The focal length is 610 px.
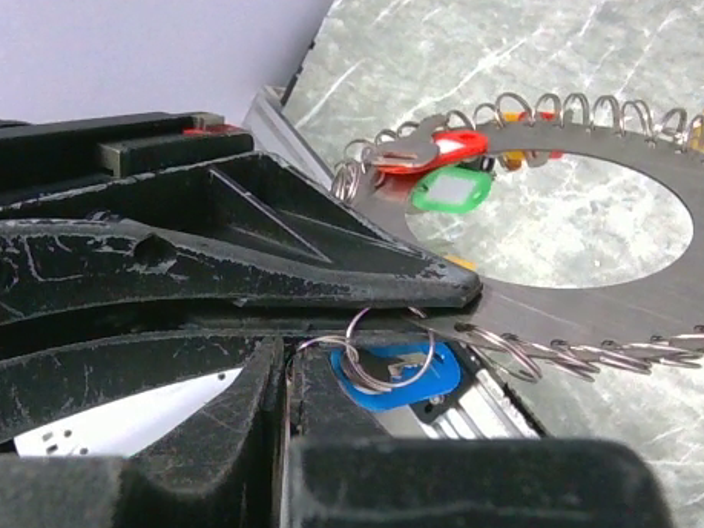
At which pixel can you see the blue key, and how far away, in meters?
(393,367), 0.157 meters

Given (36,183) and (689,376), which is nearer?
(36,183)

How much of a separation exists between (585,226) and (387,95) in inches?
8.57

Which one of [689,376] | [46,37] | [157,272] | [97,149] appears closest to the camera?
[157,272]

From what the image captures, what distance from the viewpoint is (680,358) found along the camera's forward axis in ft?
0.45

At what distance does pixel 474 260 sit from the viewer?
1.646 feet

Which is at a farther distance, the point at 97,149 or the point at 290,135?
the point at 290,135

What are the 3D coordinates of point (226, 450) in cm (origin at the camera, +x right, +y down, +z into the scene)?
(-1.6, 2.4, 7.7)

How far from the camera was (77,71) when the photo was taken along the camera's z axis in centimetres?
53.9

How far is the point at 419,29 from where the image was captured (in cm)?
52.6

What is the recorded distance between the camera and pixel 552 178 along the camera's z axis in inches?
17.81

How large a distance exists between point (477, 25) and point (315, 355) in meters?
0.43

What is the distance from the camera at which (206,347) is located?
5.78 inches

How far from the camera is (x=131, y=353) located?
0.14m

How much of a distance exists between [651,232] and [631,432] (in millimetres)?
138

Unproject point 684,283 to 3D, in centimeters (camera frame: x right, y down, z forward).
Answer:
(8.4, 0.5, 15.6)

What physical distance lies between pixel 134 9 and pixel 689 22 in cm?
43.3

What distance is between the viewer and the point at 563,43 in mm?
441

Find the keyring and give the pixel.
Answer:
(585, 318)
